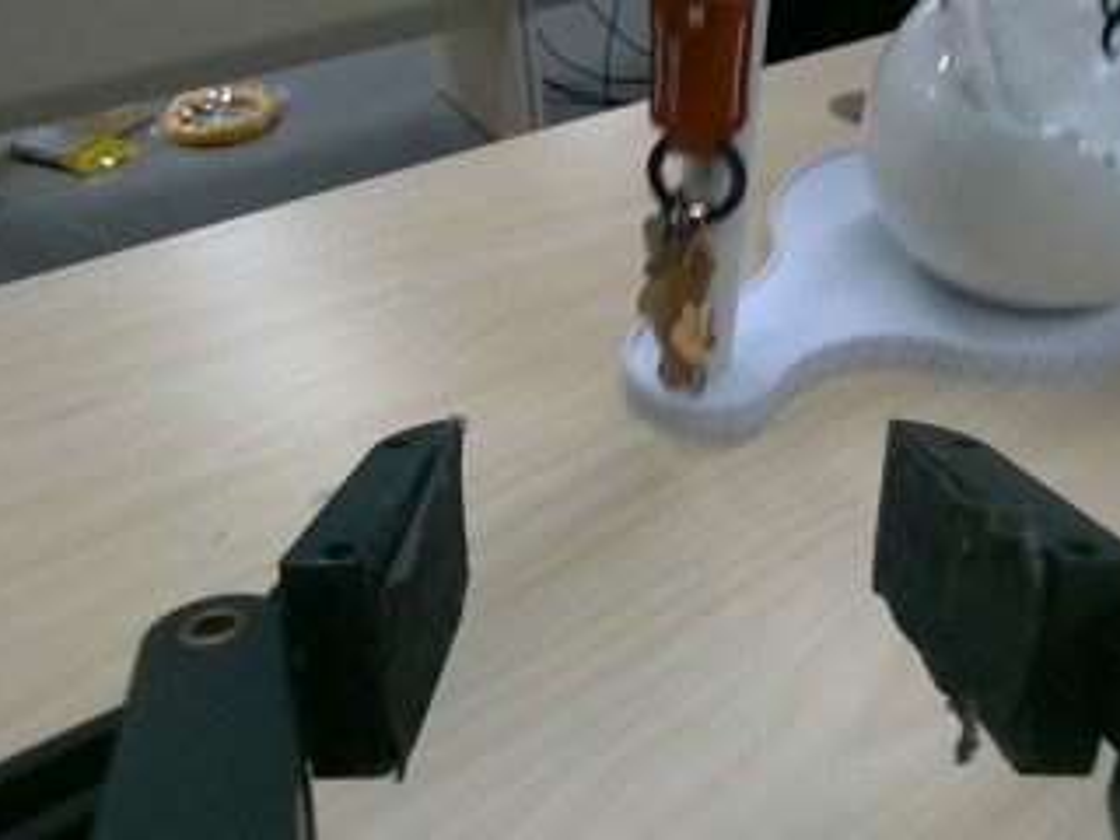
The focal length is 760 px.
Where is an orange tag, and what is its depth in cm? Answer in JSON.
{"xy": [712, 106], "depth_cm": 19.5}
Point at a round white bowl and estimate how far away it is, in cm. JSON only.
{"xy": [1013, 204], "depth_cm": 23.4}
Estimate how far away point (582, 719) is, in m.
0.192
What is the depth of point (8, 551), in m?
0.231
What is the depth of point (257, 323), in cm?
31.1
